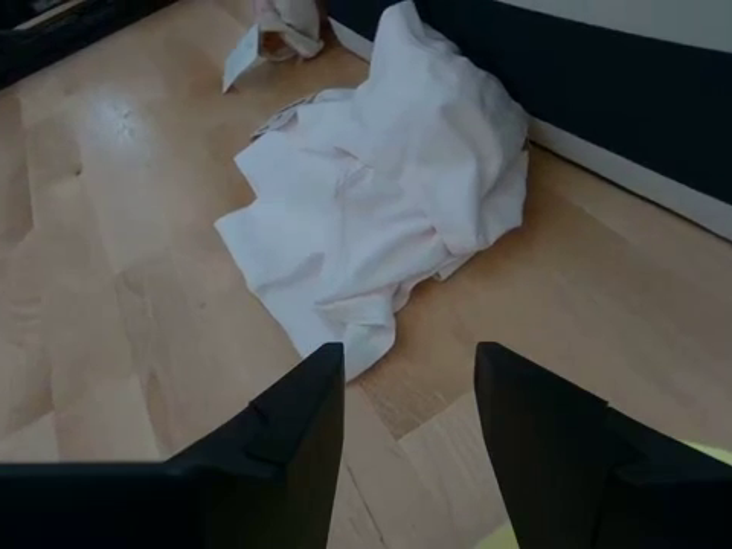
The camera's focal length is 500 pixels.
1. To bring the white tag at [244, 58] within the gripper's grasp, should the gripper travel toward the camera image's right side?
no
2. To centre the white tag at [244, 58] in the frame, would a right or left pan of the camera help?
left
